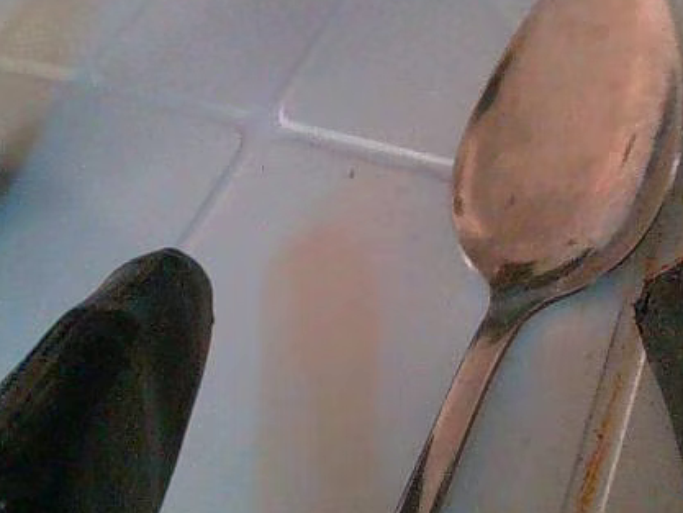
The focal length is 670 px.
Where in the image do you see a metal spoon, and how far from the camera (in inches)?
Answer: (554,240), 4.5 inches
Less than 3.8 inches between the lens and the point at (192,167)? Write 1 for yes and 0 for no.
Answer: 0
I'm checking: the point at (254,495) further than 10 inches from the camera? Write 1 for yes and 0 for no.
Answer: 0
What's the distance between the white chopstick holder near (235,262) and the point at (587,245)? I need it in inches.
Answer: No white chopstick holder in view, so I can't say.
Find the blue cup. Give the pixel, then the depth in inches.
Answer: I can't find the blue cup in this picture.
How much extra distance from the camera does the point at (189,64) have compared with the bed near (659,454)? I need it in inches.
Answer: I can't spot any bed.
